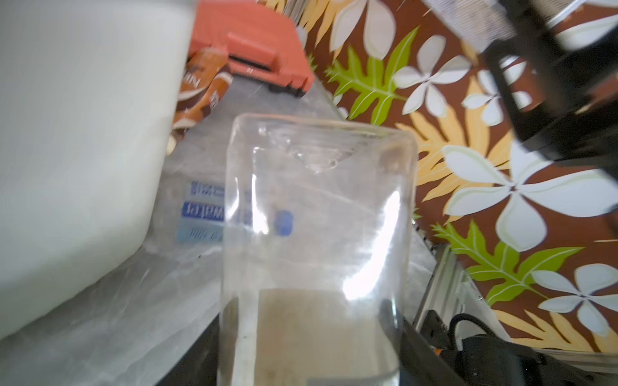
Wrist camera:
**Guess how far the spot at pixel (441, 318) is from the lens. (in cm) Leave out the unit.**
43.6

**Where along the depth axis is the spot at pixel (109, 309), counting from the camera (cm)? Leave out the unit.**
20.1

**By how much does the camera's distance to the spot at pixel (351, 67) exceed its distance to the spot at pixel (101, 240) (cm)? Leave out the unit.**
43.9

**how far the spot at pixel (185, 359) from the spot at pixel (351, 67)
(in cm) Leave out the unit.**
64.2

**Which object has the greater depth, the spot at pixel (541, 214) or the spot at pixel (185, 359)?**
spot at pixel (541, 214)

